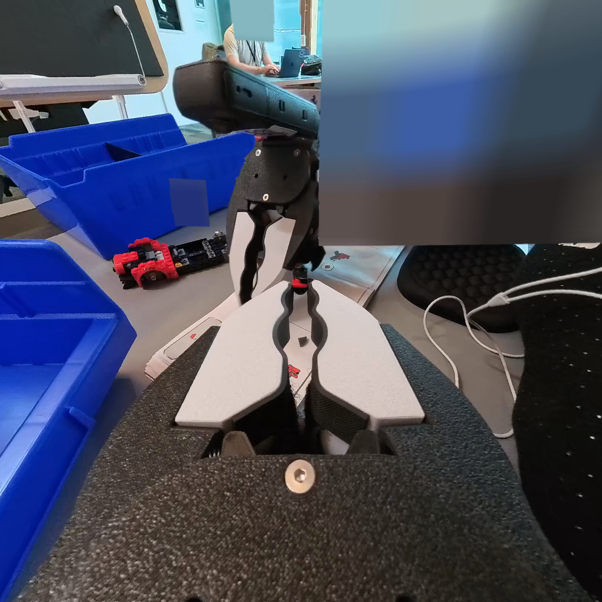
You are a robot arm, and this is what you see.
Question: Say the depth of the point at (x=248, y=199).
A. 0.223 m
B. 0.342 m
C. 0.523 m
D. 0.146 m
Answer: A

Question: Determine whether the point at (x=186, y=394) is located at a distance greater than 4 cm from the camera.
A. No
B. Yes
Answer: B

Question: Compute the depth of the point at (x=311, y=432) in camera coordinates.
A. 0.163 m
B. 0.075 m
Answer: A

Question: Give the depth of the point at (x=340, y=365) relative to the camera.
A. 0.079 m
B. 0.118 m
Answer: A

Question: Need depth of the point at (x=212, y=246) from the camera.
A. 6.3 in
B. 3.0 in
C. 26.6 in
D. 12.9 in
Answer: D

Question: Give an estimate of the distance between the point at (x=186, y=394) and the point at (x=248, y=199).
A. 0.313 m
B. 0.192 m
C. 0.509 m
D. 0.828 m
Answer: B

